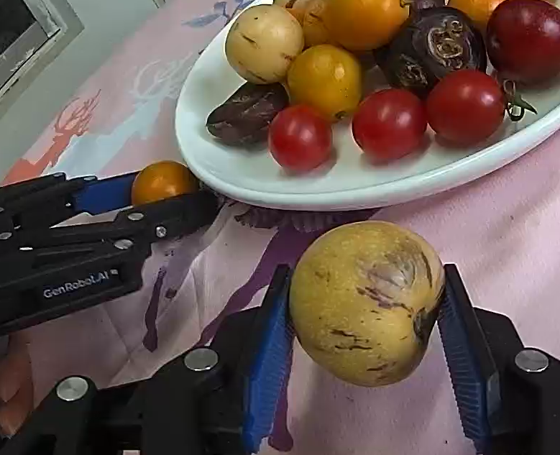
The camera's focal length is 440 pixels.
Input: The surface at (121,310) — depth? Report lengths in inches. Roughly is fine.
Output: 9 inches
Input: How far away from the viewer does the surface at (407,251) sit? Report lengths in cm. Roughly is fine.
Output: 10 centimeters
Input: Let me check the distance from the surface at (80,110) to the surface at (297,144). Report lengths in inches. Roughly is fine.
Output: 14 inches
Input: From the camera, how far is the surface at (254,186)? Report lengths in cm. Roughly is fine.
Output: 19 centimeters
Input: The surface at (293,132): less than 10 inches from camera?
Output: yes
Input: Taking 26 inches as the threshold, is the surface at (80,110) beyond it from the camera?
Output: no
